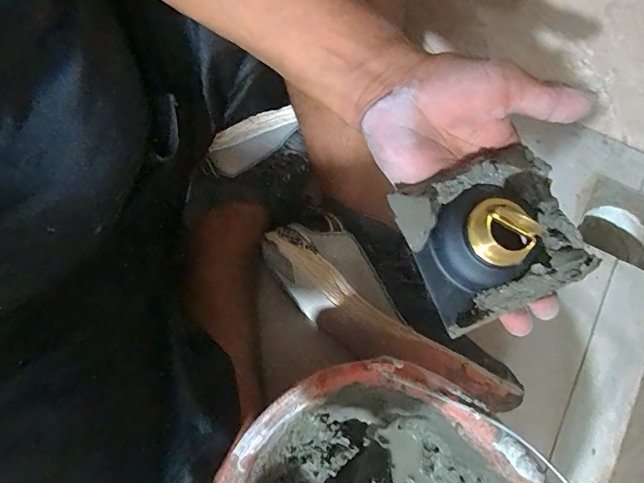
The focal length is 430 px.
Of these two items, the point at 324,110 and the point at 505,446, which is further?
the point at 324,110

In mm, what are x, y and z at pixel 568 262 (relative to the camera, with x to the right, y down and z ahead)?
(150, 13, 257)

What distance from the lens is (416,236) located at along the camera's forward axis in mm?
259

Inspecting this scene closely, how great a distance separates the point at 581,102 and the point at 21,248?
1.207 feet

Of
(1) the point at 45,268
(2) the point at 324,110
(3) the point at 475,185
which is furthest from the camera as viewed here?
(2) the point at 324,110

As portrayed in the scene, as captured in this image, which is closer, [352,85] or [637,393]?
[352,85]

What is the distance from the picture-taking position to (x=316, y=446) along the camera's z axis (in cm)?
37.6

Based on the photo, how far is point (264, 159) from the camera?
48.2cm

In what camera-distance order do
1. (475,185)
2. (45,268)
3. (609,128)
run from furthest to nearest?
(609,128) > (45,268) > (475,185)

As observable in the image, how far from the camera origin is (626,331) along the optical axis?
462 millimetres

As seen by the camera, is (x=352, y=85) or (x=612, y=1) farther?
(x=612, y=1)

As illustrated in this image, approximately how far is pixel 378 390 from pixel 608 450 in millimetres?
277

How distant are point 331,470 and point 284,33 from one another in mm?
337

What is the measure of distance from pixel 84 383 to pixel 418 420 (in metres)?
0.264

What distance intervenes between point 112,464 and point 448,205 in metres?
0.279

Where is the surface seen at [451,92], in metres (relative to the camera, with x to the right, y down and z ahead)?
(0.081, -0.094, 0.268)

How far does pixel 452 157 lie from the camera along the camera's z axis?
0.935 feet

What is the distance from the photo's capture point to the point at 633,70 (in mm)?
467

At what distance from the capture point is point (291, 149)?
0.485 meters

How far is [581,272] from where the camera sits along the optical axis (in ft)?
0.850

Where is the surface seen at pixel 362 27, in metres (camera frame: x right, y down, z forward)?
(0.027, -0.141, 0.283)

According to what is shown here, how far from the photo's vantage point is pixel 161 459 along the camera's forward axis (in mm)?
302

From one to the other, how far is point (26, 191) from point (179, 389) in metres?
0.173
